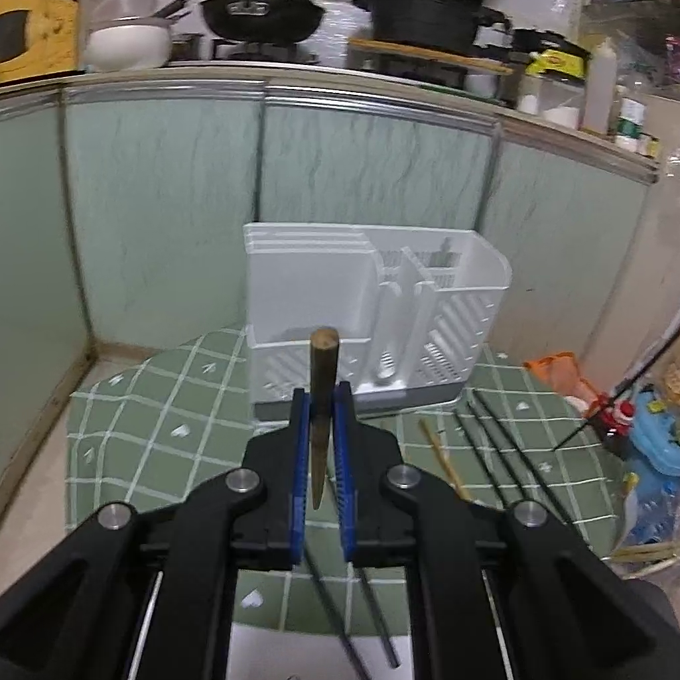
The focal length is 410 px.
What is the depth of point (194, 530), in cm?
6.3
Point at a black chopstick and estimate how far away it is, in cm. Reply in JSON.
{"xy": [546, 488], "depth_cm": 34.4}
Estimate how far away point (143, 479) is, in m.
0.32
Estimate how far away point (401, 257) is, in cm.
40.7
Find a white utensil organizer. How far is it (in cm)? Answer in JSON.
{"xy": [410, 300], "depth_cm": 34.6}
